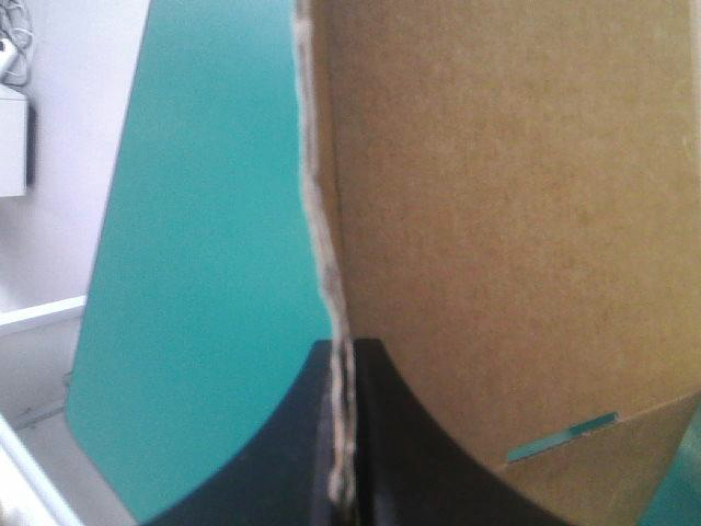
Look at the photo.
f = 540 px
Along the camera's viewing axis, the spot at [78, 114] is 52.3 cm out.
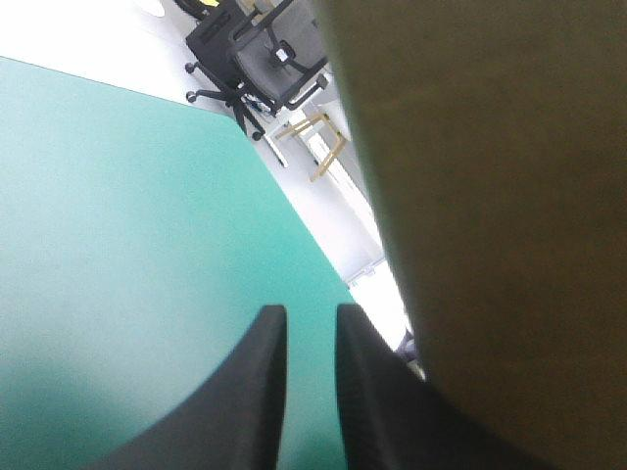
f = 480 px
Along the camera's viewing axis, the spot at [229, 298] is 54.3 cm out.
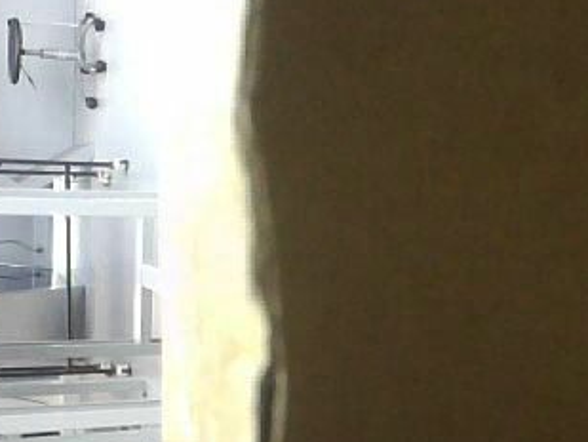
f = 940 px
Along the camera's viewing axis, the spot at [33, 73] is 590.7 cm out.
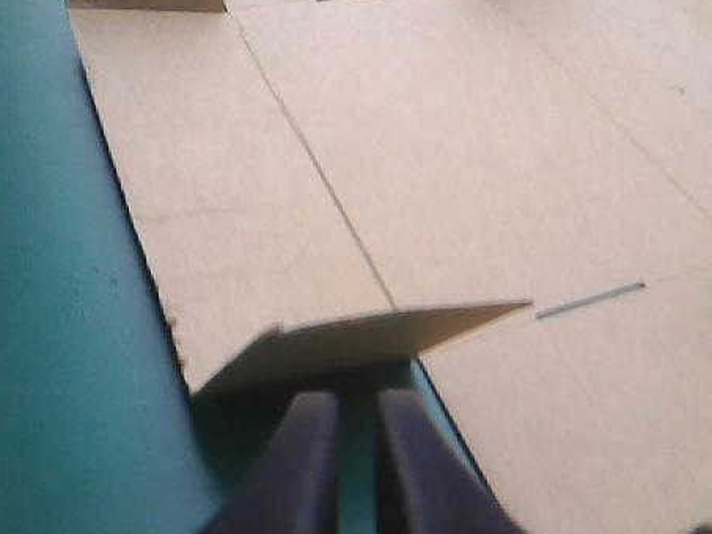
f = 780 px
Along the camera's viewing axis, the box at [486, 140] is 42.2 cm out.
